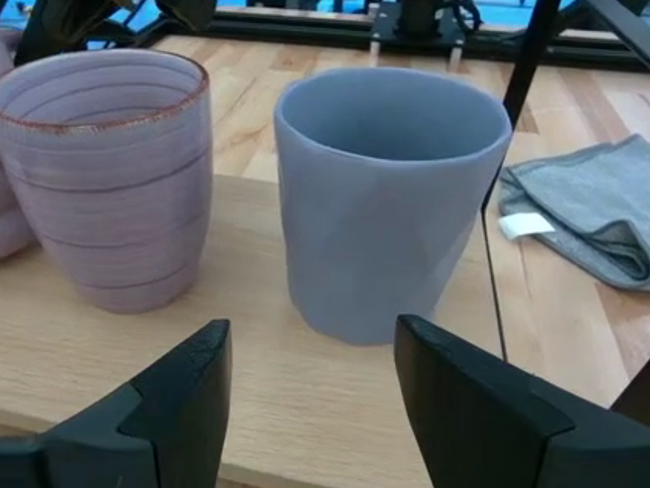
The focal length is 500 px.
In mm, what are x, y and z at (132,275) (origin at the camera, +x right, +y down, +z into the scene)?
(-88, 14, 218)

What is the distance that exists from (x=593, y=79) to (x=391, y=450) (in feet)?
2.145

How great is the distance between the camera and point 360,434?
7.93 inches

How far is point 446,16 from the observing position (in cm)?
75.3

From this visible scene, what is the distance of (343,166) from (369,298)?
2.62 inches

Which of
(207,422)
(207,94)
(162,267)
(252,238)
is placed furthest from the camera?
(252,238)

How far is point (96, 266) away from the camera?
0.207 metres

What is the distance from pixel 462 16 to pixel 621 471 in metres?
0.790

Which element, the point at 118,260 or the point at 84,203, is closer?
the point at 84,203

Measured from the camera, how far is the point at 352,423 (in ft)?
0.672

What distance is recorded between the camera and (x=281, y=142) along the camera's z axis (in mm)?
186

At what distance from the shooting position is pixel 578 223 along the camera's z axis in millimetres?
388

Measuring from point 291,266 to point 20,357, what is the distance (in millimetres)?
131

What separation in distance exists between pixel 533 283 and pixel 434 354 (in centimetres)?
28.8

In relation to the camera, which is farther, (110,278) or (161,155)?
(110,278)

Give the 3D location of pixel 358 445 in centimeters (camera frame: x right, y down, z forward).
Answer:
(1.3, 7.9, 19.8)

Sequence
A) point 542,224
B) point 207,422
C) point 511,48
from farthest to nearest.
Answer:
point 511,48, point 542,224, point 207,422

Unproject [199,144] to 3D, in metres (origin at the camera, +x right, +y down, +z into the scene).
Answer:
(-0.053, -0.042, 0.208)

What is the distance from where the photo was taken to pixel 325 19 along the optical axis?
792 mm

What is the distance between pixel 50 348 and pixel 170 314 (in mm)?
58

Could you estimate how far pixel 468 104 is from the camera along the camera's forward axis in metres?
0.218

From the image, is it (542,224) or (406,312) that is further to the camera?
(542,224)

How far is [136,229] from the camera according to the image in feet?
0.655
